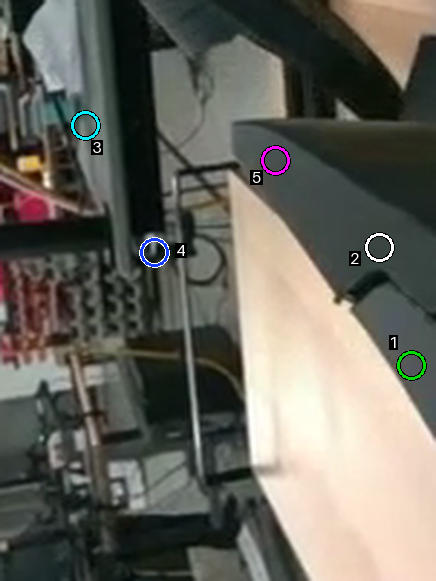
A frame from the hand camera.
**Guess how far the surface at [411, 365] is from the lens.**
0.069 m

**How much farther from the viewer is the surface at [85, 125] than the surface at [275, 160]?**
1.321 m

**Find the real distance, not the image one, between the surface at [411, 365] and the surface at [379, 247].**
0.009 m

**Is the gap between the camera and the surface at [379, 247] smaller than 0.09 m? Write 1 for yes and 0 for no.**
1

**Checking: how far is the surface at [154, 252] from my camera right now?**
1.337 m

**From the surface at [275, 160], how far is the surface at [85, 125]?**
1.358 m

